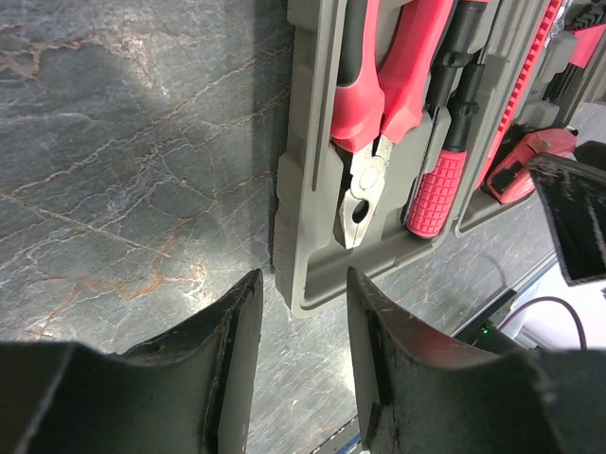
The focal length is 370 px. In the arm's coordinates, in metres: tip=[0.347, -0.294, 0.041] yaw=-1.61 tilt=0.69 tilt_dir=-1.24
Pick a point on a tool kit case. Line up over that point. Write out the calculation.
Tool kit case: pixel (537, 49)
Spot straight below the gripper: (286, 261)
Error right in the image ~ 0.163 m
Error up in the image ~ 0.065 m
Image right, in the arm's axes = (cos(yaw), sin(yaw)) = (cos(-1.61), sin(-1.61)) = (-0.039, -0.999)
Image up, in the arm's axes = (-sin(yaw), cos(yaw)) = (0.999, -0.039)
Move = error right * image right + error up * image up = 0.163 * (-0.039, -0.999) + 0.065 * (0.999, -0.039) = (0.059, -0.165) m
Goal = tip + move = (0.347, -0.294) + (0.059, -0.165) = (0.406, -0.459) m
Distance to move = sqrt(0.059**2 + (-0.165)**2) = 0.175 m
Lined up before the move (within 0.02 m)? 0.175 >= 0.02, so no
